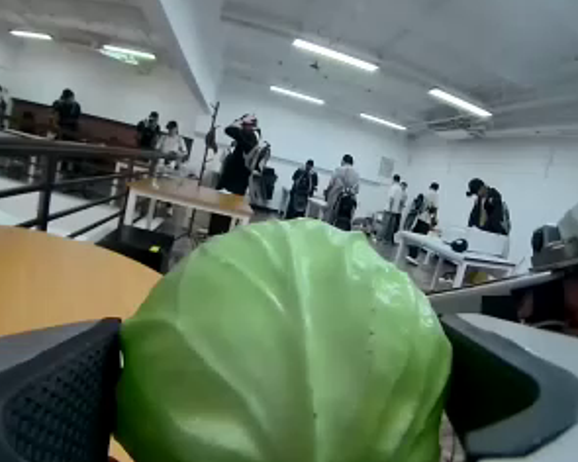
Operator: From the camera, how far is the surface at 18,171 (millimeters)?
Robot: 3426 millimeters
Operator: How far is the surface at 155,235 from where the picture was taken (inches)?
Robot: 75.3 inches
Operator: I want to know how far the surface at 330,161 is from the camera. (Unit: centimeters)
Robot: 667.1 centimeters
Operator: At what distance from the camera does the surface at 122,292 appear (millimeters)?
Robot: 656 millimeters
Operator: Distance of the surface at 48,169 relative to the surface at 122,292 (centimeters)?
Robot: 105.5 centimeters
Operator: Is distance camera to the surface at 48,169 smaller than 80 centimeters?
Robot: no
